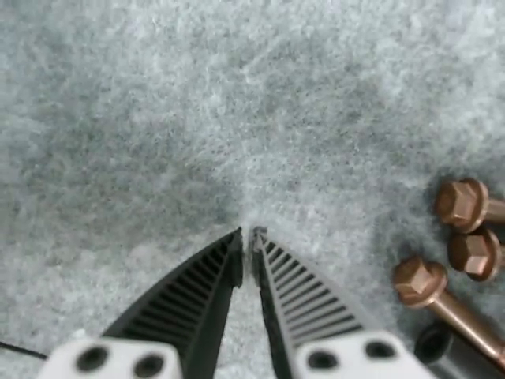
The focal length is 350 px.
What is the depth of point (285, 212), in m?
0.140
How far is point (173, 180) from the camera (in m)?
0.141
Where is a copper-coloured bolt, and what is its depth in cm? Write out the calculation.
Location: (463, 204)
Edge pixels: (469, 178), (469, 231)
Size in pixels = 231 − 178 = 53 px
Real size ≈ 1.9 cm
Distance = focal length × real size ÷ size in pixels = 350 × 1.9 ÷ 53 = 12.5 cm
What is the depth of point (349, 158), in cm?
13.7
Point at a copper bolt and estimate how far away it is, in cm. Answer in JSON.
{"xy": [420, 280], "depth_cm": 12.8}
